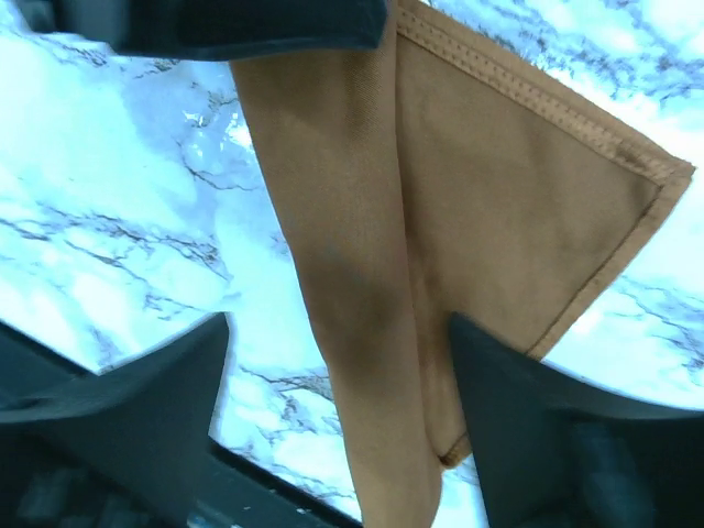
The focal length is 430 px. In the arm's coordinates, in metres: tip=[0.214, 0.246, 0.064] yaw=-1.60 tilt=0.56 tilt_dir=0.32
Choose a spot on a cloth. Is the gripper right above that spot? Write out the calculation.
Cloth: pixel (443, 180)
Spot straight below the gripper: (349, 300)
Gap right in the picture ≈ 0.033 m
Gap up in the picture ≈ 0.042 m
Picture right, in the arm's axes = (cos(yaw), sin(yaw)) = (cos(-1.60), sin(-1.60)) = (-0.029, -1.000)
Picture up, in the arm's axes = (-sin(yaw), cos(yaw)) = (1.000, -0.029)
Move = gap right × picture right + gap up × picture up = 0.033 × (-0.029, -1.000) + 0.042 × (1.000, -0.029) = (0.041, -0.034) m
Goal = tip + move = (0.214, 0.246) + (0.041, -0.034) = (0.255, 0.212) m
Distance to move = √(0.041² + (-0.034)²) = 0.053 m
Lined up (within 0.02 m)? 0.053 ≥ 0.02, so no
